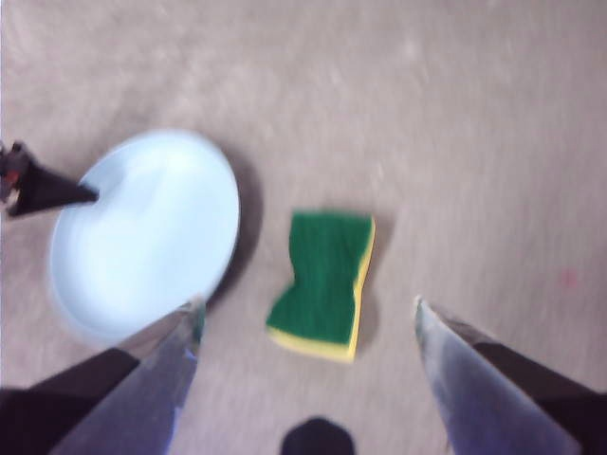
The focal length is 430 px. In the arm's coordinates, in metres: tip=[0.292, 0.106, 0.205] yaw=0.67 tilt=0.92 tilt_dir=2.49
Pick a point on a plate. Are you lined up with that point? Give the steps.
Plate: at (142, 238)
Where the gripper would land if it went straight down: (393, 394)
Offset right in the image ≈ -0.232 m
Offset up in the image ≈ 0.152 m
Image right, in the arm's axes = (cos(yaw), sin(yaw)) = (cos(0.67), sin(0.67)) = (0.784, 0.621)
Image up, in the arm's axes = (-sin(yaw), cos(yaw)) = (-0.621, 0.784)
Move = offset right * image right + offset up * image up = -0.232 * (0.784, 0.621) + 0.152 * (-0.621, 0.784) = (-0.276, -0.025) m
New position = tip + move = (0.292, 0.106) + (-0.276, -0.025) = (0.016, 0.081) m
Distance to move = sqrt((-0.276)^2 + (-0.025)^2) = 0.277 m
Lined up (within 0.02 m)? 0.277 >= 0.02, so no
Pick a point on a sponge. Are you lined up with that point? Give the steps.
Sponge: at (326, 280)
Where the gripper would land if it went straight down: (393, 394)
Offset right in the image ≈ -0.036 m
Offset up in the image ≈ 0.075 m
Image right, in the arm's axes = (cos(yaw), sin(yaw)) = (cos(0.67), sin(0.67)) = (0.784, 0.621)
Image up, in the arm's axes = (-sin(yaw), cos(yaw)) = (-0.621, 0.784)
Move = offset right * image right + offset up * image up = -0.036 * (0.784, 0.621) + 0.075 * (-0.621, 0.784) = (-0.075, 0.036) m
New position = tip + move = (0.292, 0.106) + (-0.075, 0.036) = (0.217, 0.142) m
Distance to move = sqrt((-0.075)^2 + 0.036^2) = 0.083 m
Lined up (within 0.02 m)? 0.083 >= 0.02, so no
